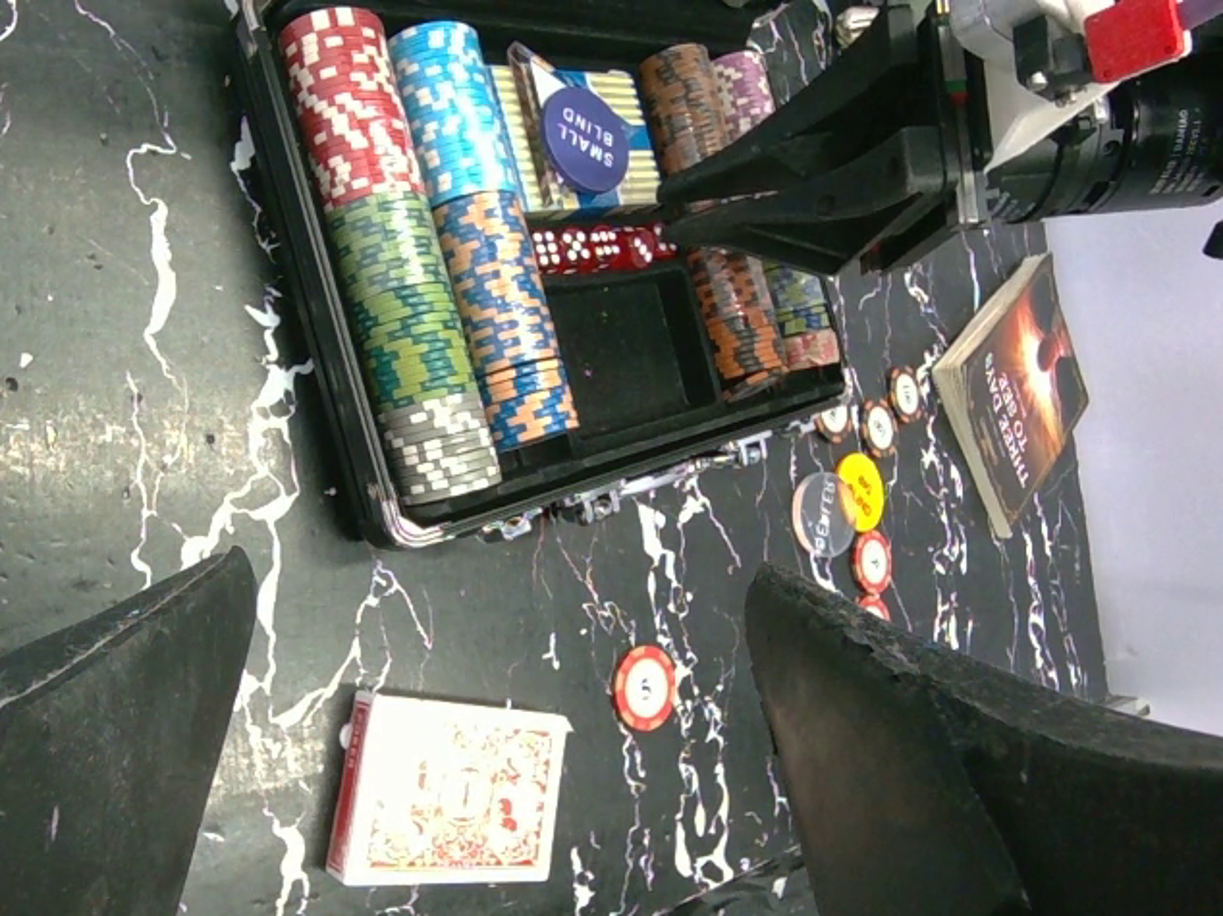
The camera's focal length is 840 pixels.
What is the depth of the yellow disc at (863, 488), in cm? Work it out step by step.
Real size ≈ 5.0 cm
Edges: (855, 453), (873, 530)
Size in pixels = √((873 - 855)² + (530 - 453)²) = 79 px
Distance = focal length · real size / size in pixels = 840 · 5.0 / 79 = 53.2 cm
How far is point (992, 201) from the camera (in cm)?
30.0
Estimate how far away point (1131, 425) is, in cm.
72.2
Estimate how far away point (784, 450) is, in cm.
48.4
